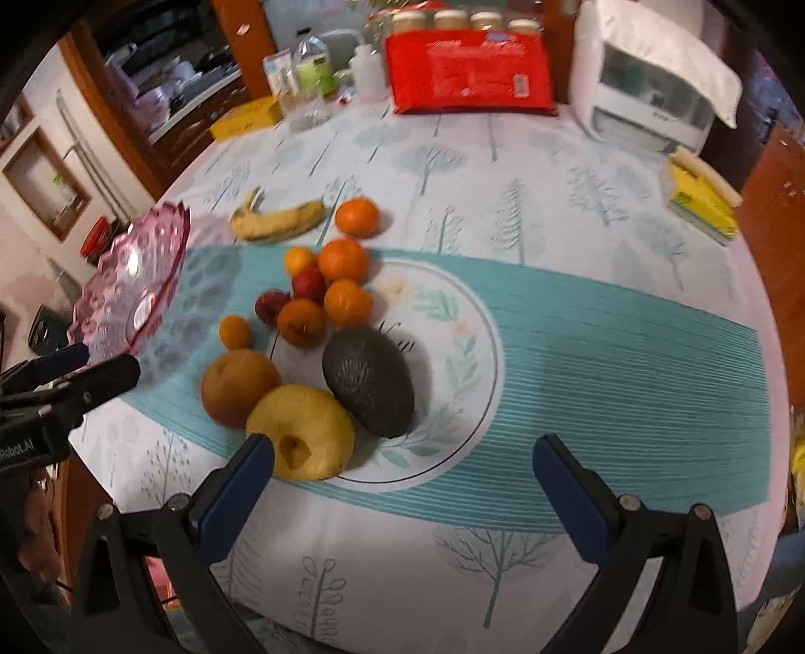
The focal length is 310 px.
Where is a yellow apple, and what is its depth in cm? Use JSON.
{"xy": [302, 433], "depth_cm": 17.2}
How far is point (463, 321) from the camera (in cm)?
25.6
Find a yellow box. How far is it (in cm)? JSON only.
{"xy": [247, 118], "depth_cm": 46.6}
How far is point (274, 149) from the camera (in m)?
0.430
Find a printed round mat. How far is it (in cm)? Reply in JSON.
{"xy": [453, 352], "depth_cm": 24.5}
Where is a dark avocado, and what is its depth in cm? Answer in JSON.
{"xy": [368, 380], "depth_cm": 19.5}
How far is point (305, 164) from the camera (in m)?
0.388
